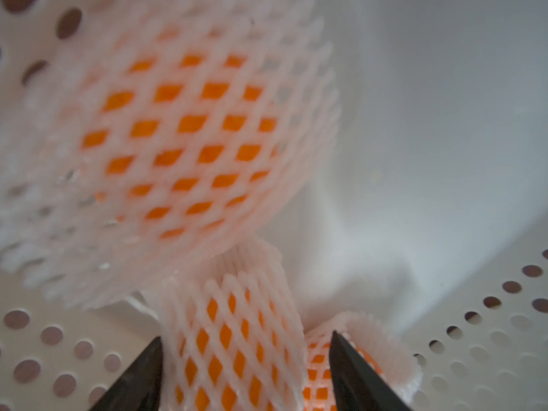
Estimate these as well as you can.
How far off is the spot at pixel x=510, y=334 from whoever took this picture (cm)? 14.6 cm
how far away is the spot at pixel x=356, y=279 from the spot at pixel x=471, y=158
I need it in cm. 9.1 cm
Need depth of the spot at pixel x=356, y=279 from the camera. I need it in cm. 15.5 cm
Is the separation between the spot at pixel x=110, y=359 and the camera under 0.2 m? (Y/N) Y
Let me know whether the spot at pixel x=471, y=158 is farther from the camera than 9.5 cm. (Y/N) Y
